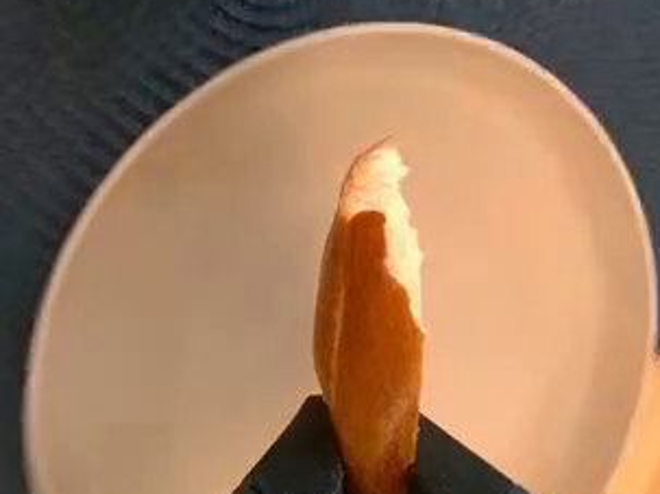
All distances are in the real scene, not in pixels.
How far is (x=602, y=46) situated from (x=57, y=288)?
181 mm

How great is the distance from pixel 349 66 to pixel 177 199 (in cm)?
5.4

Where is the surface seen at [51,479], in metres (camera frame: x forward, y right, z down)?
(0.154, -0.064, 0.053)

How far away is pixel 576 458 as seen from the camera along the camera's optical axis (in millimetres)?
238

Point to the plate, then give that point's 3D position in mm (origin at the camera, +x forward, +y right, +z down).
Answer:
(216,314), at (171, -28, 17)

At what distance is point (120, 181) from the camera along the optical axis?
15.3 centimetres

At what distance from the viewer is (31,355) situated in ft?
0.539

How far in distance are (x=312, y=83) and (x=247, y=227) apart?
0.039 m

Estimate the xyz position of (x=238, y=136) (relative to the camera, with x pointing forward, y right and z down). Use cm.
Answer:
(17.0, -2.2, -2.6)

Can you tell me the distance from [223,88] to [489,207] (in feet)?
0.298

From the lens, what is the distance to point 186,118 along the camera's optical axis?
6.31 inches

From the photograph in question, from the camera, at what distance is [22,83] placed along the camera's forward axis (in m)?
0.156

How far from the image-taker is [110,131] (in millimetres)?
166

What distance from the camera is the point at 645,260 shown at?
0.744 feet

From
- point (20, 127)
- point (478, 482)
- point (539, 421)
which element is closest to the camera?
point (478, 482)

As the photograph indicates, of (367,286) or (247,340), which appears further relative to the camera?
(247,340)

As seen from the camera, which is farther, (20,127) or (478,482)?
(20,127)

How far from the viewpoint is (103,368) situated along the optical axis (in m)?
0.157
